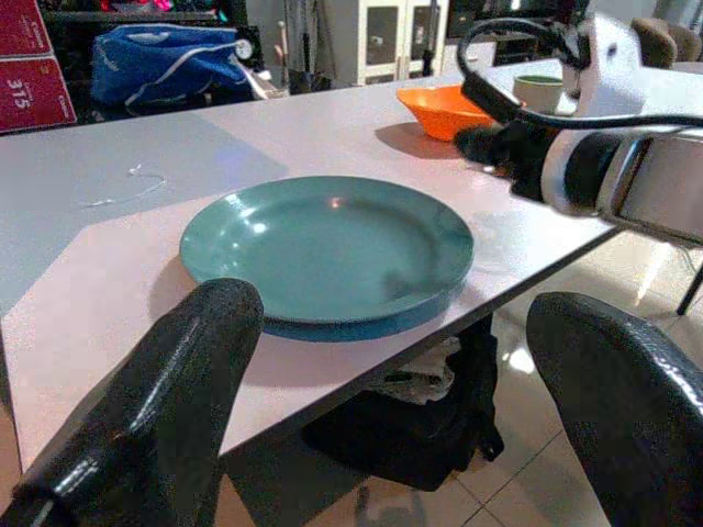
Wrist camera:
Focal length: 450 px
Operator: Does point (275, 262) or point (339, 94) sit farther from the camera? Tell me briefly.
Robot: Looks like point (339, 94).
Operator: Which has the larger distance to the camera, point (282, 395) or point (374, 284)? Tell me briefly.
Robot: Point (374, 284), by depth.
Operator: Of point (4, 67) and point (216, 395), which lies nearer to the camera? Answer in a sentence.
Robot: That's point (216, 395).
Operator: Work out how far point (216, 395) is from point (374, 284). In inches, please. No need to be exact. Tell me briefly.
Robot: Straight line: 10in.
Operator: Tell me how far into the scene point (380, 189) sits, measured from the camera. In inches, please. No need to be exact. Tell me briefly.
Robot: About 16in.
